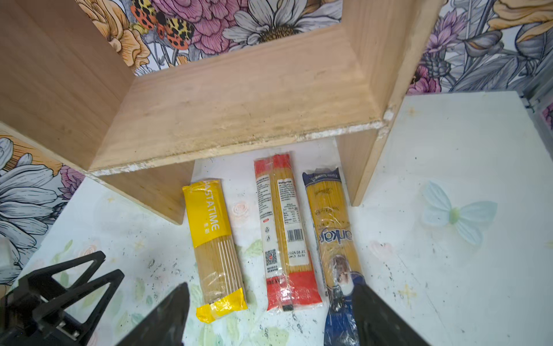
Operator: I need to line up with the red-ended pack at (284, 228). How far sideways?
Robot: Right by 2.9cm.
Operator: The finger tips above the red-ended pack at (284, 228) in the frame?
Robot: No.
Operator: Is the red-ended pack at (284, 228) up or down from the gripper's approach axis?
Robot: Down.
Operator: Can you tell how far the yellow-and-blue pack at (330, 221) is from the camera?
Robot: Around 34.4cm.
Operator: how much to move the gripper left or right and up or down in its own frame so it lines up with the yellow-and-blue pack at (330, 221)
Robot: Right by 10.9cm; down by 12.4cm.
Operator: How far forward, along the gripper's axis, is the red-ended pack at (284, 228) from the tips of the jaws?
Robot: Around 22.4cm.
